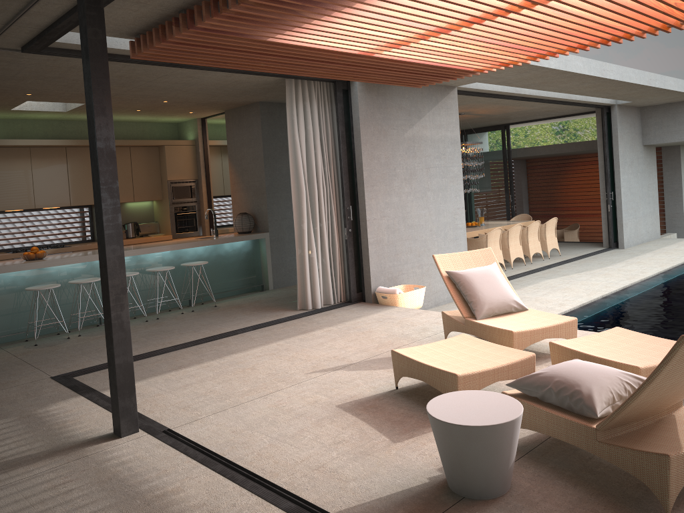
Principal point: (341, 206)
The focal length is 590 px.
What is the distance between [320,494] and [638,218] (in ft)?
43.3

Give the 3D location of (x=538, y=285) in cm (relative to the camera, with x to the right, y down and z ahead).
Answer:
(323, 130, 974)

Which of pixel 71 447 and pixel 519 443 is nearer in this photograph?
pixel 519 443

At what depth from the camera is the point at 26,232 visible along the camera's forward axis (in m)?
9.45

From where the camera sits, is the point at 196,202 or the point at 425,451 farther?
the point at 196,202

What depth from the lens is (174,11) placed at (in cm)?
452

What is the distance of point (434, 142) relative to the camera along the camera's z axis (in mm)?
8710

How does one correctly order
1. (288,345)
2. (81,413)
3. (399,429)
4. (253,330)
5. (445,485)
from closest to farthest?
(445,485) → (399,429) → (81,413) → (288,345) → (253,330)

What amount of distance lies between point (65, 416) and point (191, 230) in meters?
6.46

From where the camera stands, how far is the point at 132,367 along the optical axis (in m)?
3.88

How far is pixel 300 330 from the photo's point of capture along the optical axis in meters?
6.51

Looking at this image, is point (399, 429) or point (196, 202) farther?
point (196, 202)

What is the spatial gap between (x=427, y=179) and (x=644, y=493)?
6067mm

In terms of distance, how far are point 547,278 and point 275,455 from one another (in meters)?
7.99

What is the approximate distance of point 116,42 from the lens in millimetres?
5470

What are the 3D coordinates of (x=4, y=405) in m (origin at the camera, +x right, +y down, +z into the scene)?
(-2.65, 1.56, 4.64)

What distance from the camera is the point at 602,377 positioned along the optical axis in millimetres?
3118

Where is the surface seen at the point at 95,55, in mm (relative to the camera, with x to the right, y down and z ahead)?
(-1575, -969, 3766)

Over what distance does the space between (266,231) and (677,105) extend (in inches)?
406

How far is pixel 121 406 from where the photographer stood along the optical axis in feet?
12.5

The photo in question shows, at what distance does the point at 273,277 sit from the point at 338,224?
6.45 feet

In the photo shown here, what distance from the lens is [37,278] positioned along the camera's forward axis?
710 centimetres

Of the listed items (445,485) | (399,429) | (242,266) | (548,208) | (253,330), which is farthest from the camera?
(548,208)
